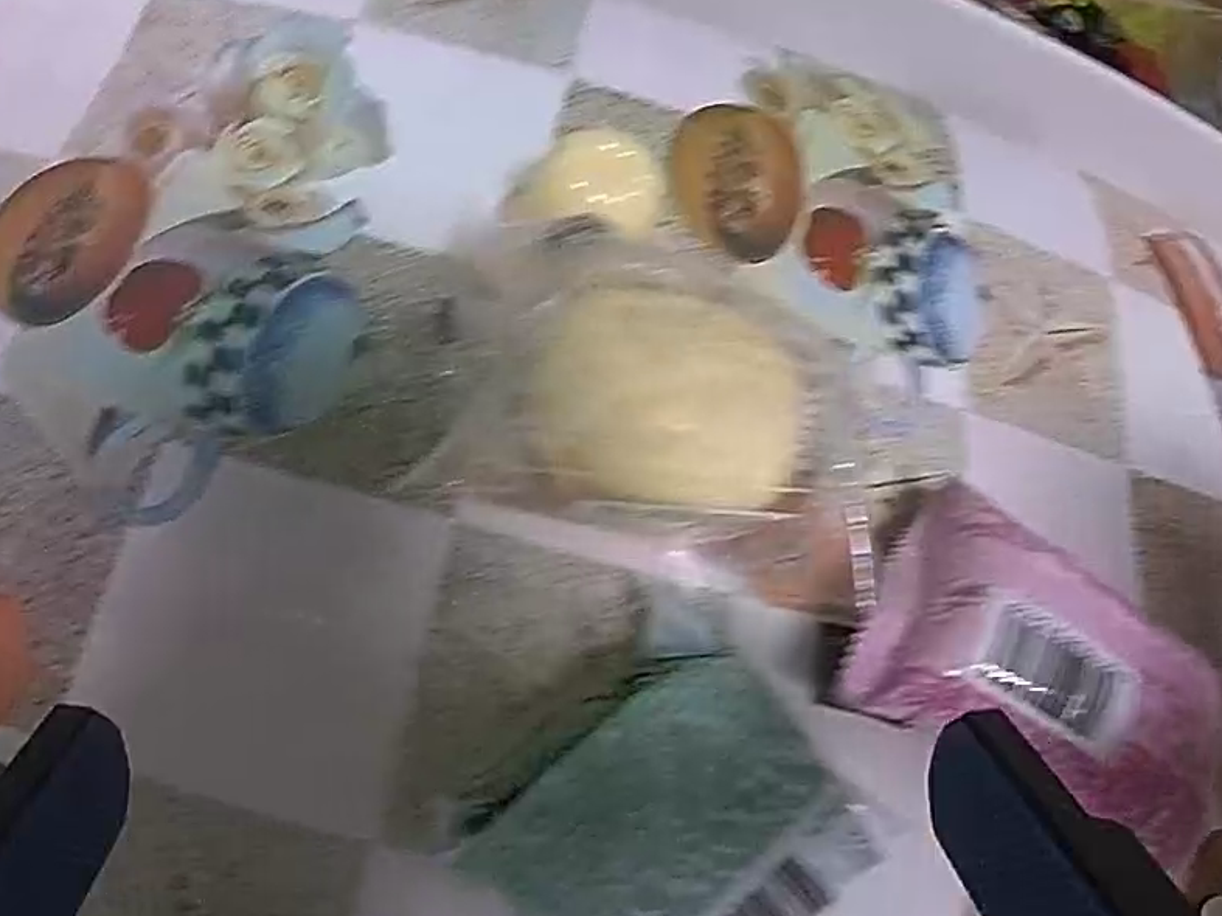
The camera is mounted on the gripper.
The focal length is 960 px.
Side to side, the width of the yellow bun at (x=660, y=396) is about 51 millimetres.
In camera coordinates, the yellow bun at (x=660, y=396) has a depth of 166 millimetres.
